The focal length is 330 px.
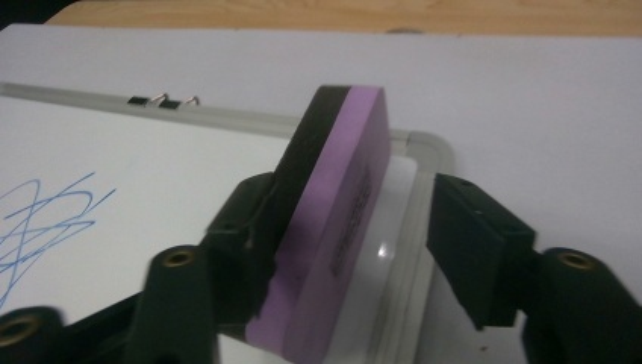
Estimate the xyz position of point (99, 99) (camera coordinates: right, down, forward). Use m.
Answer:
(-0.186, -0.069, 0.275)

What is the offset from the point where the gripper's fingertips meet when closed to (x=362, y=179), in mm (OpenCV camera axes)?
(9, -7, 25)

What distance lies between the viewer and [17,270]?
0.626ft

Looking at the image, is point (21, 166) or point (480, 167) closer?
point (480, 167)

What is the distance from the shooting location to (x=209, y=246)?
0.227 ft

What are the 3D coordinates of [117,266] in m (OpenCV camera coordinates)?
(-0.110, 0.046, 0.177)

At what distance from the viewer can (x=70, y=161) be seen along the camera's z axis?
0.237m

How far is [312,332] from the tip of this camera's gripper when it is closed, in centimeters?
4.7

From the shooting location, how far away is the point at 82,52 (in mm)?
363

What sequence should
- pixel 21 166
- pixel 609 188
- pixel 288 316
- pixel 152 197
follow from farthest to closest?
pixel 21 166
pixel 152 197
pixel 609 188
pixel 288 316

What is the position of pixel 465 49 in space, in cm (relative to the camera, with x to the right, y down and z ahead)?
(10.1, -9.2, 22.9)

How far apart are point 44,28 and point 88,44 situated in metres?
0.129

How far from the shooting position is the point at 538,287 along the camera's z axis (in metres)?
0.065

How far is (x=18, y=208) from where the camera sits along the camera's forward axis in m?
0.222

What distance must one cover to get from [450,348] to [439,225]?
0.068m

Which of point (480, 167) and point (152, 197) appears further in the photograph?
point (152, 197)

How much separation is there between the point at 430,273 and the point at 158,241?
0.465ft

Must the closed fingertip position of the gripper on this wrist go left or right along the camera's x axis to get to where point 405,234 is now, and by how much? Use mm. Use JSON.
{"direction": "right", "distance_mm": 30}

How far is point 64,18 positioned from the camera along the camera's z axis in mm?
477

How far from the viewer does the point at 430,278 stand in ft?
0.452

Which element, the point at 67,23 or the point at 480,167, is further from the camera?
the point at 67,23

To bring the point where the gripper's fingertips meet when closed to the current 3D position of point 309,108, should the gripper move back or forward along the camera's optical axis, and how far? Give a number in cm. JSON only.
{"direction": "forward", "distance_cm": 2.6}

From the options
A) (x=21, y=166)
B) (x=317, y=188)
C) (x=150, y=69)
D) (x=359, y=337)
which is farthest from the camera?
(x=150, y=69)

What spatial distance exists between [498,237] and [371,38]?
228mm

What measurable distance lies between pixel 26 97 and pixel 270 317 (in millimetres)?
366

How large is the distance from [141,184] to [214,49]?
15.6cm

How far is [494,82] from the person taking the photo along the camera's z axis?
0.671ft
